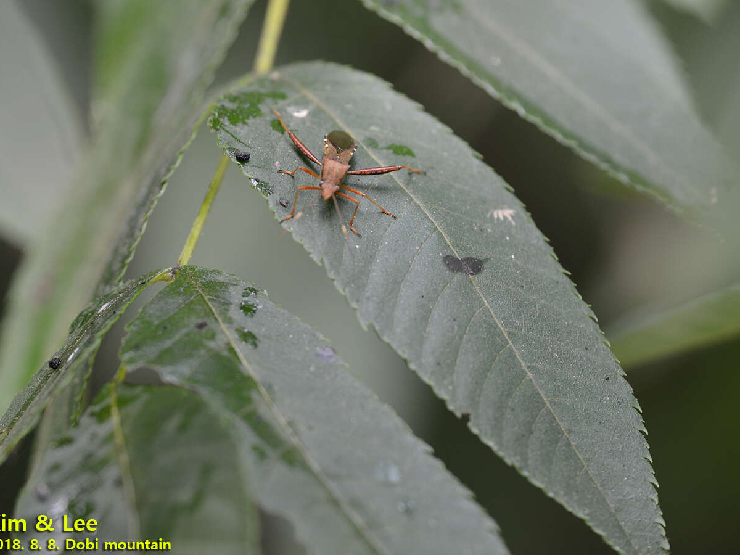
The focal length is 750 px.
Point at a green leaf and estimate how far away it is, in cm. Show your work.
Pixel: (460, 291)
Edge pixels: (274, 74), (665, 544)
Size in the image = √((665 - 274)² + (544 - 74)²) = 611 px
Actual size ≈ 12.0 cm
Depth = focal length × actual size / size in the image = 750 × 12.0 / 611 = 14.7 cm
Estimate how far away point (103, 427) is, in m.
0.127
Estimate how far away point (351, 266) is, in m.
0.147
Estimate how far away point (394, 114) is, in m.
0.171
